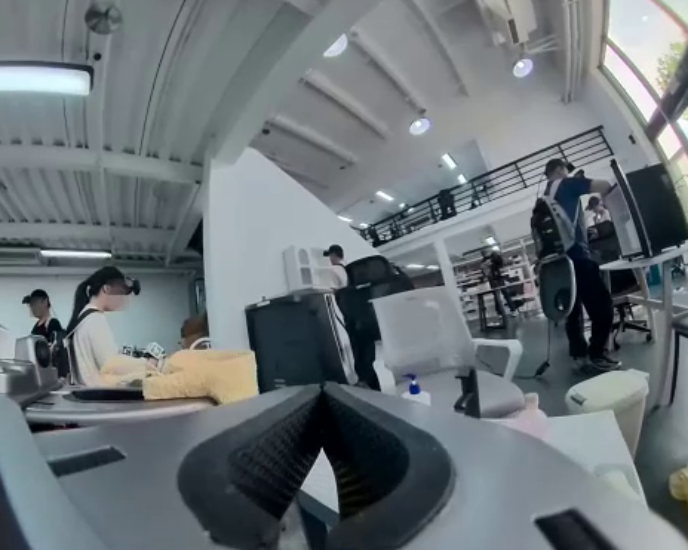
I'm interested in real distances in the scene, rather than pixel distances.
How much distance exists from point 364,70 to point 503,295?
570.9 cm

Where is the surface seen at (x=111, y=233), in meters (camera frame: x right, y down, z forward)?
(-3.527, -0.657, 2.388)

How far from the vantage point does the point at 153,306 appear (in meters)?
3.18

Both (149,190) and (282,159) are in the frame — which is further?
(282,159)

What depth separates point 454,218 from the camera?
17.185 feet

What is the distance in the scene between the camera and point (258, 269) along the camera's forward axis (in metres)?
2.72

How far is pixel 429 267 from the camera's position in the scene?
19.660ft

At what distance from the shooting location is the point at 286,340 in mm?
1460

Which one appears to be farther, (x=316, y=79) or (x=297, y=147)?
(x=297, y=147)

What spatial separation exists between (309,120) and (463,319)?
5976 millimetres

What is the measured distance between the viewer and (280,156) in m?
5.73

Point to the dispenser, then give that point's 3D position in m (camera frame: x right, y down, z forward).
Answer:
[417,389], at (0.207, 0.313, 0.576)

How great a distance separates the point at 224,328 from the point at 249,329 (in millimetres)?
200

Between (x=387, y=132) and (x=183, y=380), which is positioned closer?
(x=183, y=380)

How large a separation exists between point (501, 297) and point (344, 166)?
229.39 inches

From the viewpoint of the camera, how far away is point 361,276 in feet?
4.44

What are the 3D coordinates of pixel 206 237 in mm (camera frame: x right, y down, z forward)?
(-1083, -300, 1580)

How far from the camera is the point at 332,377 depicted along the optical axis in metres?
1.50
